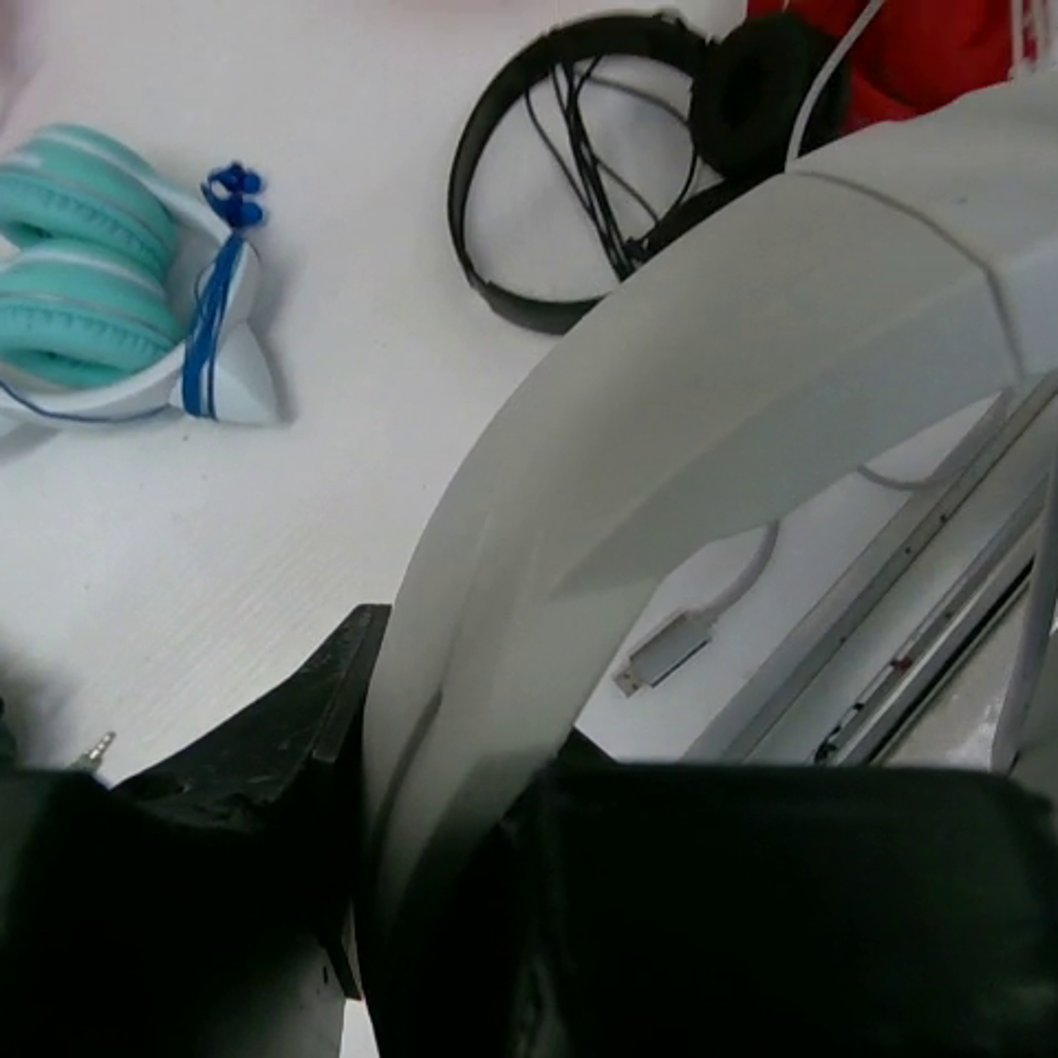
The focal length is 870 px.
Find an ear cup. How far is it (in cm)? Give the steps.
Pixel: (73, 314)
Edges: (52, 382), (111, 251)
Span in pixels = √((111 - 52)² + (382 - 251)²) = 144 px
True span ≈ 6.5 cm
Depth = focal length × true span / span in pixels = 870 × 6.5 / 144 = 39.3 cm
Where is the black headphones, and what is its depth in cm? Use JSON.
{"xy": [754, 76], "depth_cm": 37.2}
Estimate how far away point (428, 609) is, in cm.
8.9
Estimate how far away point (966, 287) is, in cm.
6.0
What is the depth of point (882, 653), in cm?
39.5
